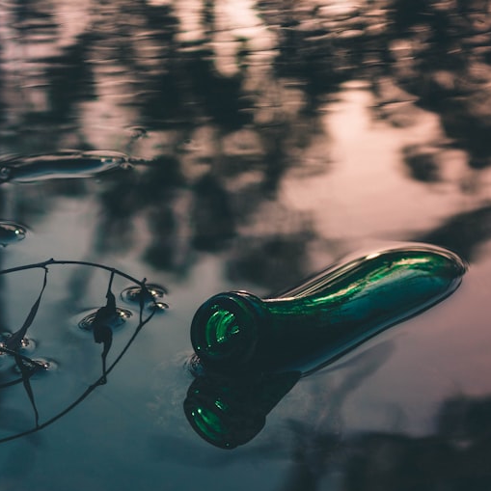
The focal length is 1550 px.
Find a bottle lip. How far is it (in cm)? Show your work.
Position in the image: (228, 328)
Endpoints: (203, 362), (254, 295)
Apparent span = sqrt((254 - 203)^2 + (362 - 295)^2) = 84 px
Physical span: about 2.8 cm
Distance = focal length * physical span / apparent span = 1550 * 2.8 / 84 = 51.7 cm
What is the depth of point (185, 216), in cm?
62.9
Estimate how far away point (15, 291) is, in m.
0.57
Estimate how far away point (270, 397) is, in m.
0.51
